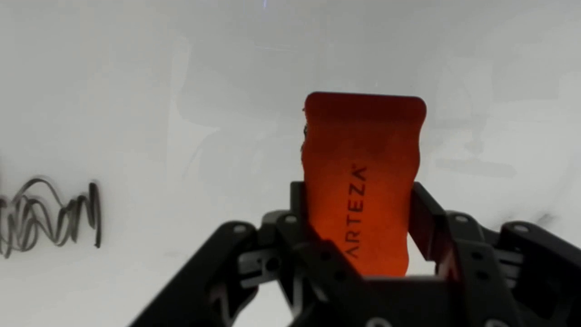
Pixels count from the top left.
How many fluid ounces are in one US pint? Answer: There are 16 US fluid ounces in one US pint.
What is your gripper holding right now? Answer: A red-orange Arteza eraser
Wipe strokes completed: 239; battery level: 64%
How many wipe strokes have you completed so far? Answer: I have completed 239 wipe strokes.
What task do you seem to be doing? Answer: Wiping marks off a whiteboard
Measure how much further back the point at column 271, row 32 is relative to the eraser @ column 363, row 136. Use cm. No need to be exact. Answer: Approximately 13 cm
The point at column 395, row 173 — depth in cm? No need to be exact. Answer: Approximately 15 cm
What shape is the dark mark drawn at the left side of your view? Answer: A looping zigzag scribble
